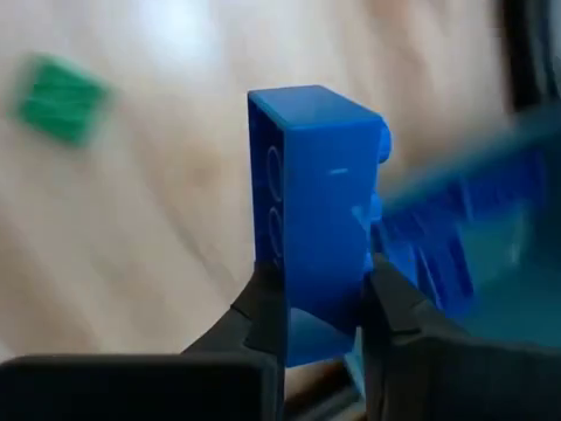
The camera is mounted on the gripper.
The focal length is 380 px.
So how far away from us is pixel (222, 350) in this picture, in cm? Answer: Roughly 5.9 centimeters from the viewpoint.
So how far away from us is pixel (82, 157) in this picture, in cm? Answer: Roughly 18.9 centimeters from the viewpoint.
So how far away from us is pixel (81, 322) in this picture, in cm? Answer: Roughly 20.9 centimeters from the viewpoint.
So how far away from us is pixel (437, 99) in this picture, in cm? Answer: Roughly 25.4 centimeters from the viewpoint.
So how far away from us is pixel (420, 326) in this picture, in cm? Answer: Roughly 6.7 centimeters from the viewpoint.
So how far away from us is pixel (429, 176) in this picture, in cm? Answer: Roughly 23.3 centimeters from the viewpoint.
